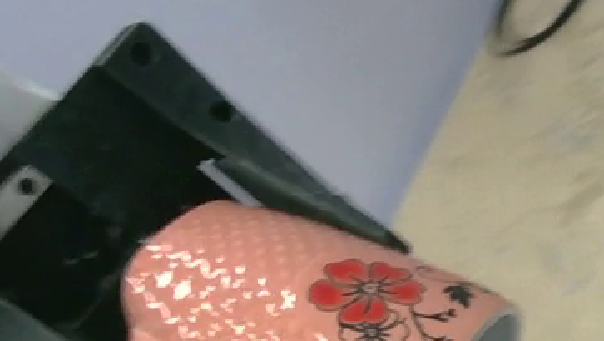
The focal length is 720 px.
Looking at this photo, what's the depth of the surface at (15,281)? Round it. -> Around 27 centimetres.
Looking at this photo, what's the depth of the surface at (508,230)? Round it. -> Around 64 centimetres.
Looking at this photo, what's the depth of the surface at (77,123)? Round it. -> Around 27 centimetres.
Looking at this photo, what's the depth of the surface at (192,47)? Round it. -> Around 78 centimetres.
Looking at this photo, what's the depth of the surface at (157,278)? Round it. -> Around 22 centimetres.
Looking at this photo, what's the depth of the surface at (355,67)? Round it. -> Around 82 centimetres.
